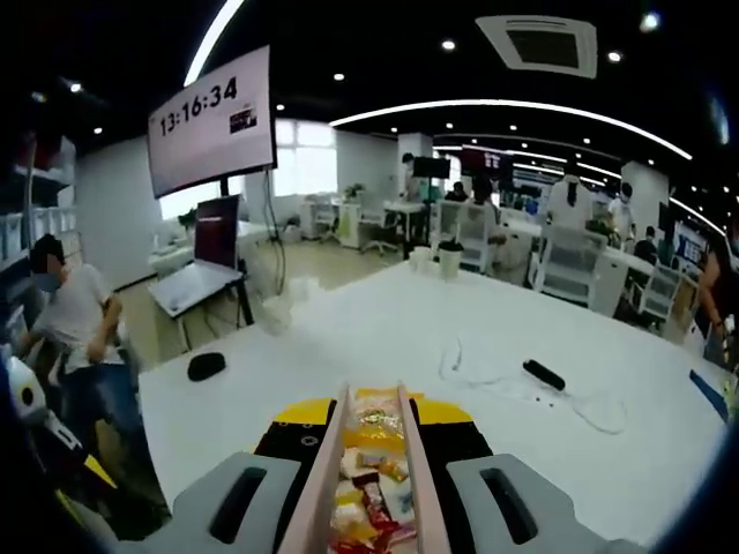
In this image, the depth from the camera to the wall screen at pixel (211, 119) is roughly 436 millimetres.
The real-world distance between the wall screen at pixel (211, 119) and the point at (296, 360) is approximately 674 millimetres.
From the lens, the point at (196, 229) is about 743 millimetres away.
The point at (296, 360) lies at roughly 500 millimetres from the camera.
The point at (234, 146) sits 476 millimetres from the camera.
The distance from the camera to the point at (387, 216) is 3624 millimetres.
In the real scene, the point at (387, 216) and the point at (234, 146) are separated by 3276 millimetres, point to point.
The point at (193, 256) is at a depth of 1524 millimetres.
